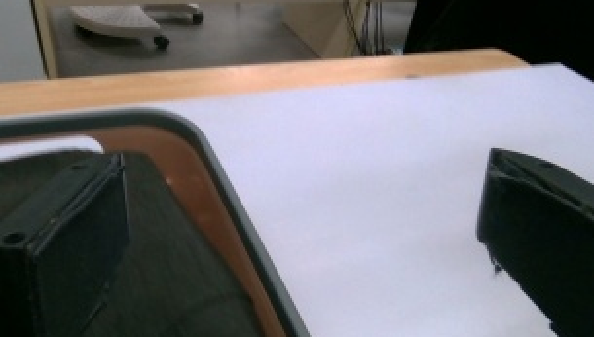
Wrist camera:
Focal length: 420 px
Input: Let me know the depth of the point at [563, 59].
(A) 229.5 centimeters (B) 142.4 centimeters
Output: (B) 142.4 centimeters
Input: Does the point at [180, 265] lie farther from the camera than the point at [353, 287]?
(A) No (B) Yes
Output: (A) No
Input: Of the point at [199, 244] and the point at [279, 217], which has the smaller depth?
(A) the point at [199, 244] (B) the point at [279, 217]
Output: (A) the point at [199, 244]
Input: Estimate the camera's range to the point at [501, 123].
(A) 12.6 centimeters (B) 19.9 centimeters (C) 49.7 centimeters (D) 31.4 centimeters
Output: (C) 49.7 centimeters
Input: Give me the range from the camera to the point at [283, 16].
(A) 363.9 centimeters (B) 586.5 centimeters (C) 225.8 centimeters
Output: (C) 225.8 centimeters
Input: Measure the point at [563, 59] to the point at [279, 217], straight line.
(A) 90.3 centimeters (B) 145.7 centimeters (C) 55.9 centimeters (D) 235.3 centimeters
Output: (B) 145.7 centimeters
